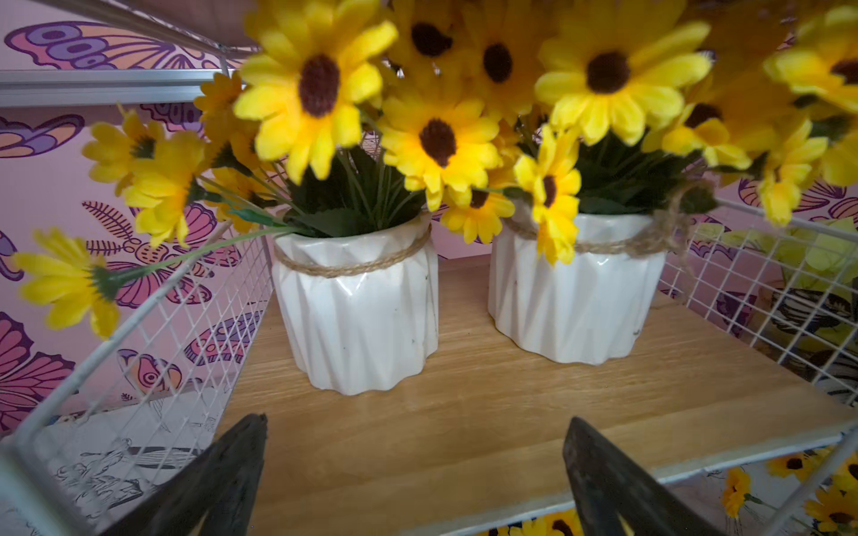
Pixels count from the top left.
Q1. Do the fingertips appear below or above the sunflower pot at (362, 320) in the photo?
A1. The fingertips appear below the sunflower pot at (362, 320) in the photo.

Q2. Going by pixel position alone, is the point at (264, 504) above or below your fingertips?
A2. In the photo, the point at (264, 504) is below the fingertips.

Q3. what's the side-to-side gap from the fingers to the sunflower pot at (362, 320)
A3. It comes to 2.5 cm to the left.

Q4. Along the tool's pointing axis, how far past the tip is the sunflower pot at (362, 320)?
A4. Looks like 5.0 cm.

